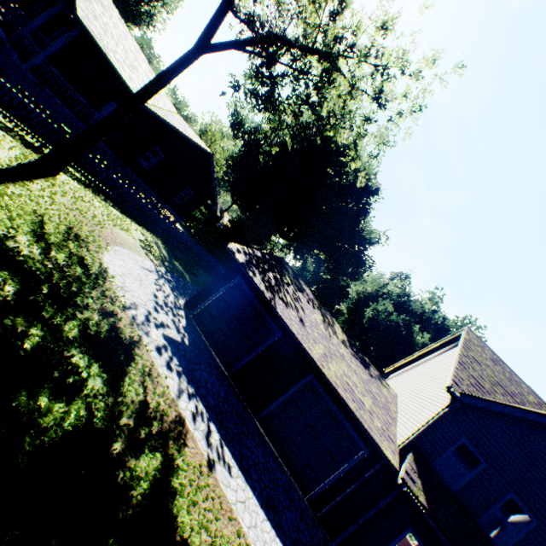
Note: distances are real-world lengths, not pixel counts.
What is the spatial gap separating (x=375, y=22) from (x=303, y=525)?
18.6 metres

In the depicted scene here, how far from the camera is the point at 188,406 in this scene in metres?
7.65

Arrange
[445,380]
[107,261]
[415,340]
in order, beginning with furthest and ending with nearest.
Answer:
[415,340], [445,380], [107,261]

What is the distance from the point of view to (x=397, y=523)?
31.7 feet

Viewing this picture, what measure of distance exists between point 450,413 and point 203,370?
30.8 feet

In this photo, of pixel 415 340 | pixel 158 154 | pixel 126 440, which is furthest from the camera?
pixel 415 340

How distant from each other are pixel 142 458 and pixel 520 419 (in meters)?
12.5

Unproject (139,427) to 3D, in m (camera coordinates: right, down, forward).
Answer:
(-2.71, 3.15, 5.55)

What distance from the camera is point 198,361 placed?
10273 mm

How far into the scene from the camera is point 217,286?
1326cm

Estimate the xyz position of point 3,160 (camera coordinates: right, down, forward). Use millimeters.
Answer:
(-7787, -3246, 7898)

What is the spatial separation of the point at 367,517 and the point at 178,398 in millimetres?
7412

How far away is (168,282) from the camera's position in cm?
1352

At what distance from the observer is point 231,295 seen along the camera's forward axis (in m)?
13.1

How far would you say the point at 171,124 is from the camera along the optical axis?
17.9 metres

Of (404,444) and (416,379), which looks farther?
(416,379)

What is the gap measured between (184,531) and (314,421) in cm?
713

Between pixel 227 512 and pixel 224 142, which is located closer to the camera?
pixel 227 512

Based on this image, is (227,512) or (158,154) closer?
(227,512)

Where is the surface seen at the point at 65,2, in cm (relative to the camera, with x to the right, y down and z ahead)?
(-1012, -1320, 1330)

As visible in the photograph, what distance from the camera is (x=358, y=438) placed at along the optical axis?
10.5 meters

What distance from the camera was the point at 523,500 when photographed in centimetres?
927

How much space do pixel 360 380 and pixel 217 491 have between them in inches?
321
